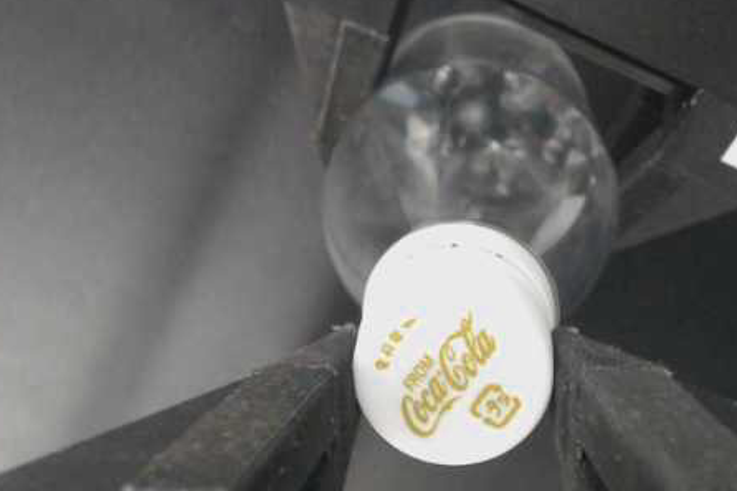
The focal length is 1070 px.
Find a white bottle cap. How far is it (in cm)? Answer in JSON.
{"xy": [453, 367], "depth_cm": 15.5}
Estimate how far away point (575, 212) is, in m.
0.211
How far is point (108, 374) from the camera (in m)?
0.375
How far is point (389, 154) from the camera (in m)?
0.212
